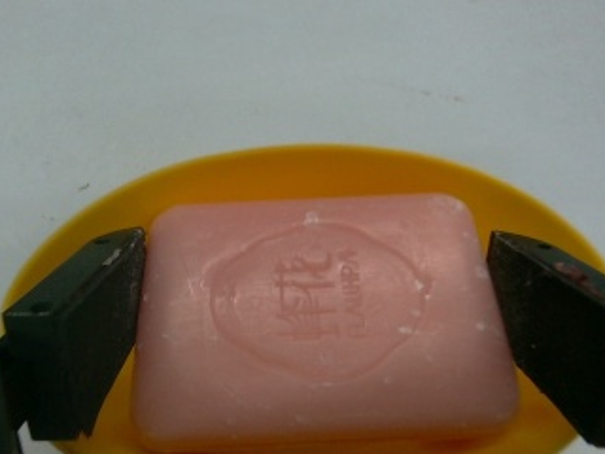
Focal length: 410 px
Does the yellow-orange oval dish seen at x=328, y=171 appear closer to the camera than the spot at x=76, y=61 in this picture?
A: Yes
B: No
A: Yes

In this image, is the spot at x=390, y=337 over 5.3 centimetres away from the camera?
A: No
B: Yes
B: Yes

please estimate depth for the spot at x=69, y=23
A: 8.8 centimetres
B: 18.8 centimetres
B: 18.8 centimetres

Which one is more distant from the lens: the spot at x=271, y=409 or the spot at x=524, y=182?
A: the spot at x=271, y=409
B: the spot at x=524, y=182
B: the spot at x=524, y=182

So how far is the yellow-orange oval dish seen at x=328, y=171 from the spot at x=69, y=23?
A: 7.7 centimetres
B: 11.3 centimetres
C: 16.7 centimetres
C: 16.7 centimetres

